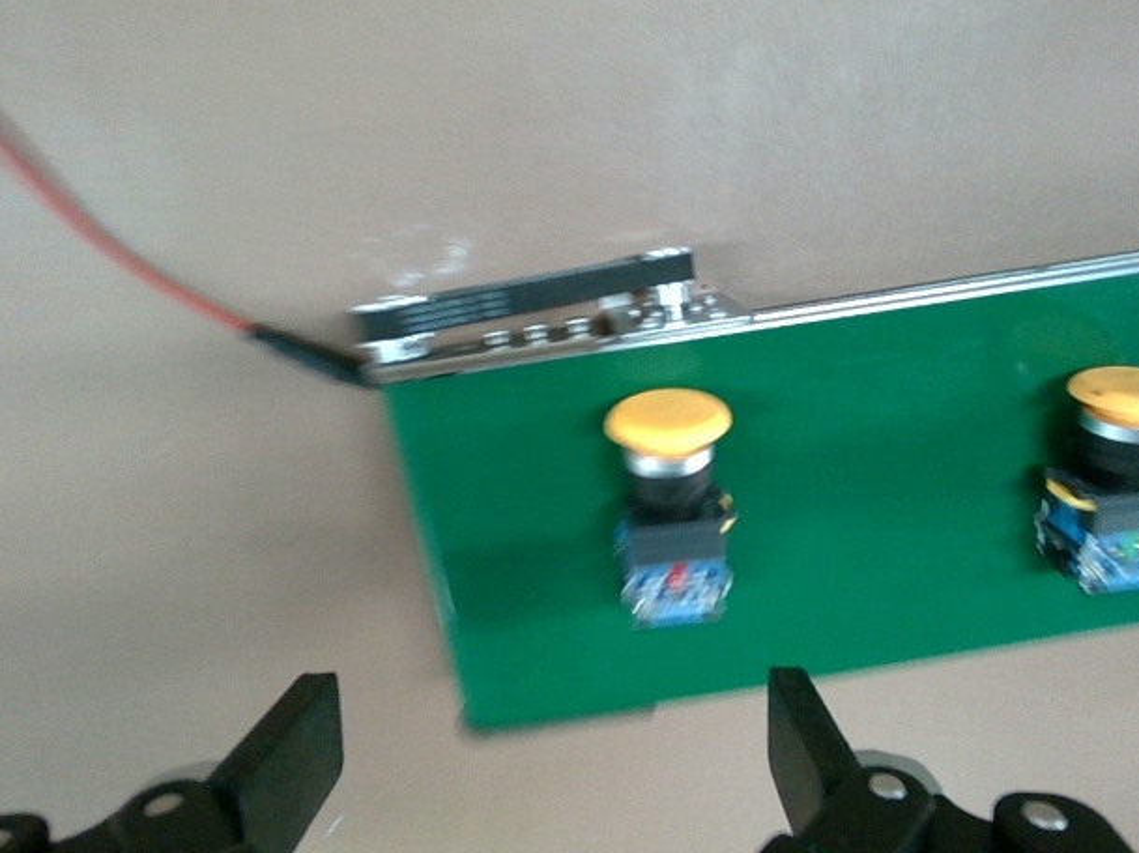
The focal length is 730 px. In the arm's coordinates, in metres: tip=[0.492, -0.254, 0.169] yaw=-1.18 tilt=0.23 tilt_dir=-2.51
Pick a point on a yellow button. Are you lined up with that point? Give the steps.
Yellow button: pixel (670, 423)
Where the gripper would land: (559, 493)
Offset right in the picture ≈ 0.039 m
Offset up in the picture ≈ 0.031 m
Picture right, in the arm's axes = (cos(yaw), sin(yaw)) = (cos(-1.18), sin(-1.18)) = (0.381, -0.925)
Picture up, in the arm's axes = (-sin(yaw), cos(yaw)) = (0.925, 0.381)
Move = offset right × picture right + offset up × picture up = 0.039 × (0.381, -0.925) + 0.031 × (0.925, 0.381) = (0.044, -0.024) m
Target = tip + move = (0.492, -0.254) + (0.044, -0.024) = (0.536, -0.278) m
Length of the move = √(0.044² + (-0.024)²) = 0.050 m
Lined up (within 0.02 m)? 0.050 ≥ 0.02, so no
